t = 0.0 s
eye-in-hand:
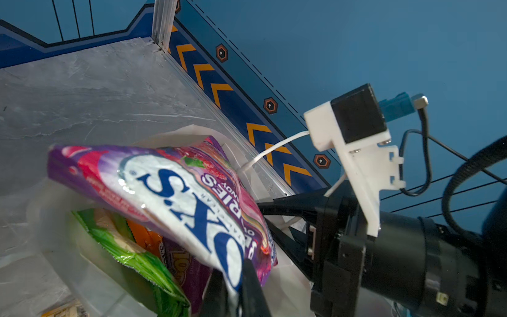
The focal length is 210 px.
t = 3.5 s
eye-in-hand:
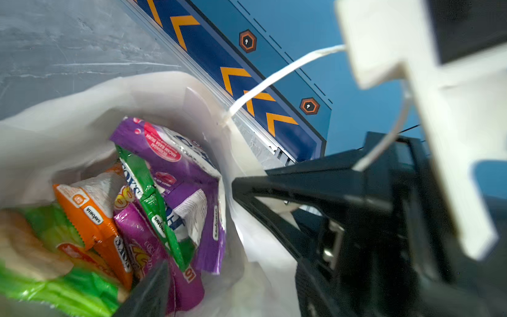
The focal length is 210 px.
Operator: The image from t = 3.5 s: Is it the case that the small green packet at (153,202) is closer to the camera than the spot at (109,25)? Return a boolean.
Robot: true
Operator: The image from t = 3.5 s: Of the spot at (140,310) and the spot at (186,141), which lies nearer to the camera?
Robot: the spot at (140,310)
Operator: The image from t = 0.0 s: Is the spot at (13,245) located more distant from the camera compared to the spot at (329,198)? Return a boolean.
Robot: true
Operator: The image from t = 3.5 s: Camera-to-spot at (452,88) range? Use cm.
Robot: ~6.5 centimetres
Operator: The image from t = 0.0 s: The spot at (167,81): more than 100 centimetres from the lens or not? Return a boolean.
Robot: false
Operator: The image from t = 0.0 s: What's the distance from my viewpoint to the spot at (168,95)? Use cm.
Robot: ~54.3 centimetres
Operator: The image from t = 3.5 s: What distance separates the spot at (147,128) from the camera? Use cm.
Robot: ~13.4 centimetres
